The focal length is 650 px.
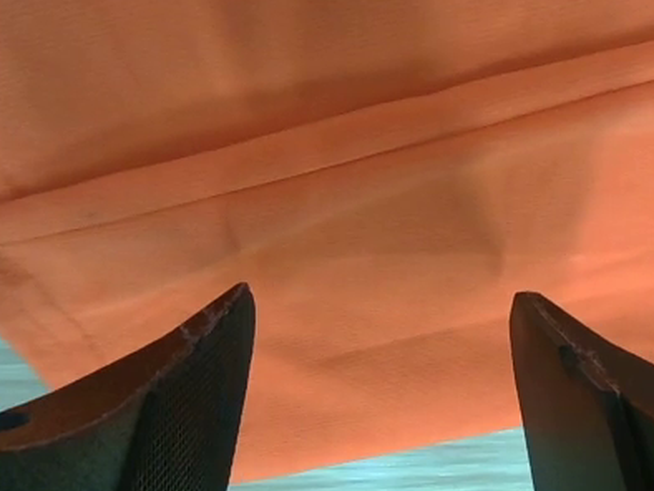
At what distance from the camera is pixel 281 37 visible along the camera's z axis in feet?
0.417

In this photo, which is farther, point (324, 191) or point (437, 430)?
point (437, 430)

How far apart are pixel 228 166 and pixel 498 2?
6.6cm

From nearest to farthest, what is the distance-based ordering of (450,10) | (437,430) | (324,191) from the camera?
1. (450,10)
2. (324,191)
3. (437,430)

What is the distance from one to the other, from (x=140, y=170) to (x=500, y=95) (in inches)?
3.10

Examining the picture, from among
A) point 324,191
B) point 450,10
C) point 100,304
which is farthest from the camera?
point 100,304

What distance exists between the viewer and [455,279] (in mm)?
162

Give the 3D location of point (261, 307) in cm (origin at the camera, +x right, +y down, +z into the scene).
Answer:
(-1.6, 1.6, 16.8)

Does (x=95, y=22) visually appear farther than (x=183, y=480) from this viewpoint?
Yes

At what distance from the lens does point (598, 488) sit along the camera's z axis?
0.087 m

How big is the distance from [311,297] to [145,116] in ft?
0.193

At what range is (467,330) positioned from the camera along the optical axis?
0.565 ft

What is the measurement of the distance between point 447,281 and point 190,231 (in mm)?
63

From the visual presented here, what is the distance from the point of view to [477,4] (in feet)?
0.399

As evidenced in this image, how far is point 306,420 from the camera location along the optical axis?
0.621 feet

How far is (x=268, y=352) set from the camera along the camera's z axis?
177 mm

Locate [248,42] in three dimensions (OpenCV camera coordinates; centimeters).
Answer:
(-1.5, -4.0, 12.8)

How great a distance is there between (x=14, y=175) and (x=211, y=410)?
7.2 cm

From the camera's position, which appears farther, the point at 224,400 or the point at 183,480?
the point at 224,400

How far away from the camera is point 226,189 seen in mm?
147

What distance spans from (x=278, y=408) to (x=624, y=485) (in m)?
0.122

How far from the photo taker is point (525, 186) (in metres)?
0.145

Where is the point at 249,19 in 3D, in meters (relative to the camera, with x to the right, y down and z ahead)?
(-0.015, -0.043, 0.125)
